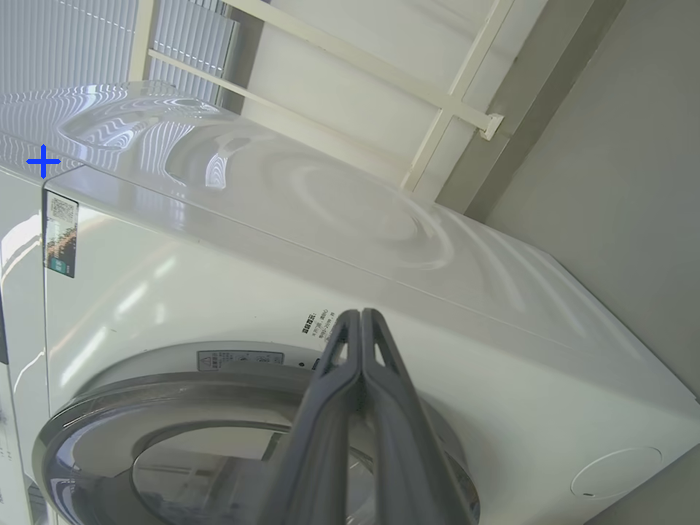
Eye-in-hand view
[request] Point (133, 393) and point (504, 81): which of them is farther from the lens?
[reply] Point (504, 81) is further.
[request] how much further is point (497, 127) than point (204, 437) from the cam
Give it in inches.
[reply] Roughly 21.6 in farther from the camera.
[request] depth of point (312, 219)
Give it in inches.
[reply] Depth: 13.8 in.
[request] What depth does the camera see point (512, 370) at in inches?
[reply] It's 11.7 in away.
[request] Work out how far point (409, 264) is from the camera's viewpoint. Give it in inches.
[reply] Approximately 14.2 in.
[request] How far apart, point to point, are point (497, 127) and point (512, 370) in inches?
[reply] They're about 30.1 in apart.
